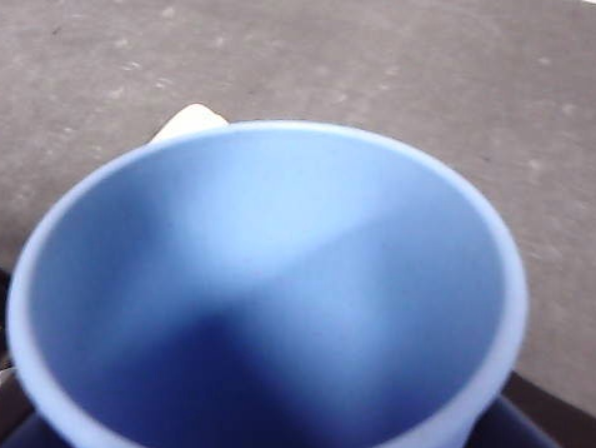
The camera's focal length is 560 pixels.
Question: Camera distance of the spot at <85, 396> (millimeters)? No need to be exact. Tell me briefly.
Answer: The spot at <85, 396> sits about 92 millimetres away.

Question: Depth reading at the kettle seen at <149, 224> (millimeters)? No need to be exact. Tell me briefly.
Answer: The camera can't see the kettle from here.

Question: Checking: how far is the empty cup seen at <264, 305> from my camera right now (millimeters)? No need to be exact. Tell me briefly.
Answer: Estimated at 130 millimetres.

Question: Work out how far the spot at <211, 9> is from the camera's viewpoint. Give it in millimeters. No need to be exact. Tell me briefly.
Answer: I'd estimate 620 millimetres.

